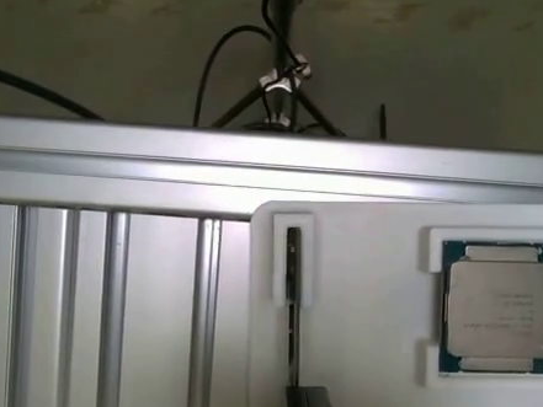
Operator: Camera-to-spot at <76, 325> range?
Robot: 20.9cm
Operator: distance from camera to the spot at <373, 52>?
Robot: 108.3cm
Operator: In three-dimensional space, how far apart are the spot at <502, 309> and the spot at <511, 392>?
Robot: 4.0cm
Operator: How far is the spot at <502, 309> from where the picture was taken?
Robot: 18.7cm
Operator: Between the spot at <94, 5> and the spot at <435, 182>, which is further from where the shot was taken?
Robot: the spot at <94, 5>
